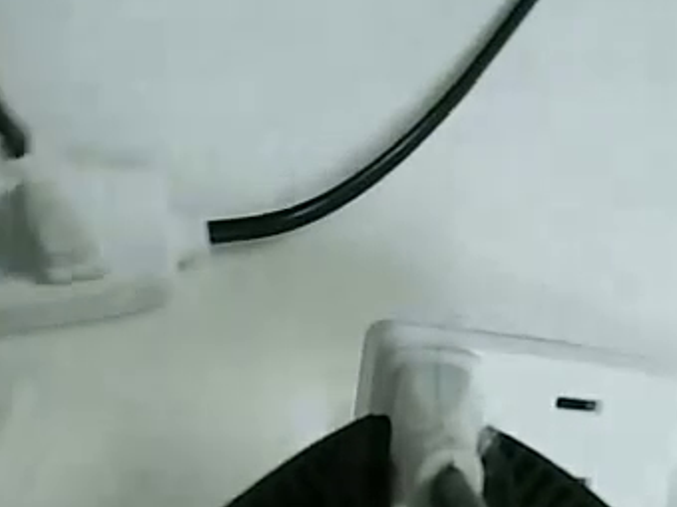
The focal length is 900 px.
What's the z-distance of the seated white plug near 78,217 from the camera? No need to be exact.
184 millimetres.
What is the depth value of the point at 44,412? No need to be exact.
206 millimetres.
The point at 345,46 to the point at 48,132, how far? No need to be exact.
76 millimetres.
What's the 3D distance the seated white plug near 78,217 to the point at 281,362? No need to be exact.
57 millimetres.
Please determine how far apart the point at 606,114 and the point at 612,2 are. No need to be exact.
36 millimetres.
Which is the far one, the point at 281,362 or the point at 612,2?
The point at 612,2.
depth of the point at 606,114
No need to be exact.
246 millimetres.
